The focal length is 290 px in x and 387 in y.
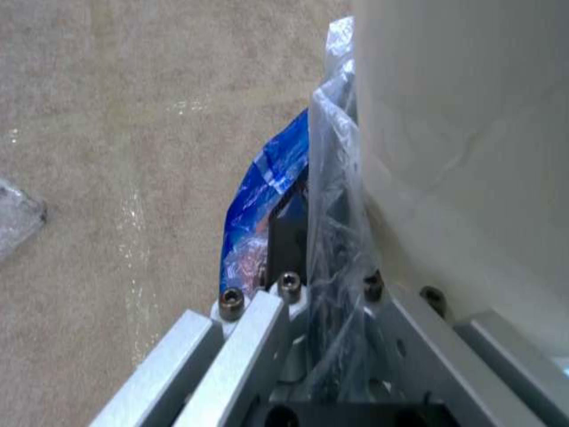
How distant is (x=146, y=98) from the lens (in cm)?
59.8

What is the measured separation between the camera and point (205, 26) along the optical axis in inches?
29.04

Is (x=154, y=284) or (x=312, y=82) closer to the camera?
(x=154, y=284)

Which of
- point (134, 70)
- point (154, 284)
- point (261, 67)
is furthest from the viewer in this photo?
point (261, 67)

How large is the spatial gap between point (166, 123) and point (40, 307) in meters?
0.31

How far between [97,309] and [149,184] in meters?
0.18

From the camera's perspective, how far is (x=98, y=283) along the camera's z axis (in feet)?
1.40

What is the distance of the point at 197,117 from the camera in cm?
60.6

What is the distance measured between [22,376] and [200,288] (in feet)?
0.75

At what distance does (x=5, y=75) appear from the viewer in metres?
0.55

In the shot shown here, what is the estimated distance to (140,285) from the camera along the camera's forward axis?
442 mm

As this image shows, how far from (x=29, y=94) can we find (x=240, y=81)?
15.97 inches

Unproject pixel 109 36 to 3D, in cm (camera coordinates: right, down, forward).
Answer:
(-39.8, -29.4, 64.8)

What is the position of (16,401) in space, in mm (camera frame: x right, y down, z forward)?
(-328, 174, 350)

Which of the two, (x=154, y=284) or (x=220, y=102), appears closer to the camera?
(x=154, y=284)

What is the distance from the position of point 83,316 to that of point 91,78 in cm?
38.0

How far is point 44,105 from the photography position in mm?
536

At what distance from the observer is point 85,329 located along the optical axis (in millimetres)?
399

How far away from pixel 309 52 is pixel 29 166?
2.096ft

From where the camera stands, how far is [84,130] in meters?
0.53

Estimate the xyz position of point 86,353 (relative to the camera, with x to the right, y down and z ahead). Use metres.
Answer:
(-0.269, 0.144, 0.387)

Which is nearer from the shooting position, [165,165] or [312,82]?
[165,165]

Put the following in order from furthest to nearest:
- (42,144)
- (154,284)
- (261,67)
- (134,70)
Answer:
1. (261,67)
2. (134,70)
3. (42,144)
4. (154,284)
